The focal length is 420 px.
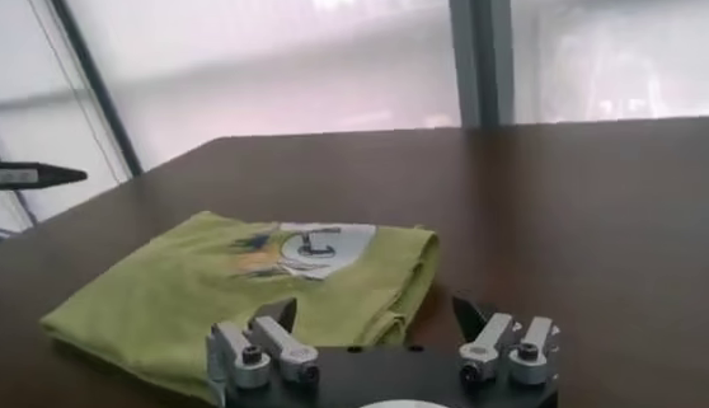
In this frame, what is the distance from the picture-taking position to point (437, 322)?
27.6cm

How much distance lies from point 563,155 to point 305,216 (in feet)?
0.941

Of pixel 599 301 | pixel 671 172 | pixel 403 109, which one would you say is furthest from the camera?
pixel 403 109

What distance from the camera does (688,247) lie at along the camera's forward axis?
273 millimetres

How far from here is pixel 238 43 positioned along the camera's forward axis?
93.1cm

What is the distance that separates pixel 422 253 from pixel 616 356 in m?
0.129

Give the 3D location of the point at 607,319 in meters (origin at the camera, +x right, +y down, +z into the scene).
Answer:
(0.147, 0.067, 0.240)

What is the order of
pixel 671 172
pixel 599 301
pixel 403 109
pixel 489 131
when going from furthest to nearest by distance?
pixel 403 109 → pixel 489 131 → pixel 671 172 → pixel 599 301

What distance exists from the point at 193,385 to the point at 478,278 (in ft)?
0.654

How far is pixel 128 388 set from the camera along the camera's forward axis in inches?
11.18

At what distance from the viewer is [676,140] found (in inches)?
15.93

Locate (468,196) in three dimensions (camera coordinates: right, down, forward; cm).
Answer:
(11.4, -0.8, 42.0)

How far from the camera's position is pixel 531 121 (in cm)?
72.7

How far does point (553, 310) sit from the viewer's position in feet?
0.842

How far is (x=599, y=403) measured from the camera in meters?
0.197

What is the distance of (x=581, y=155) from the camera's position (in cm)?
43.3

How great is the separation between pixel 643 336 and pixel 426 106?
631 mm

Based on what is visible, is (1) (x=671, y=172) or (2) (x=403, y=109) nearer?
(1) (x=671, y=172)

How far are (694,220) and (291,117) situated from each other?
2.592ft

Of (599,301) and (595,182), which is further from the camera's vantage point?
(595,182)

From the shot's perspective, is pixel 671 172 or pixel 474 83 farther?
pixel 474 83

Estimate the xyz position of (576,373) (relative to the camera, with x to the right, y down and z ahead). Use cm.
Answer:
(11.5, 8.8, 21.4)

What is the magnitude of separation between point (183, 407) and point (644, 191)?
1.258 feet
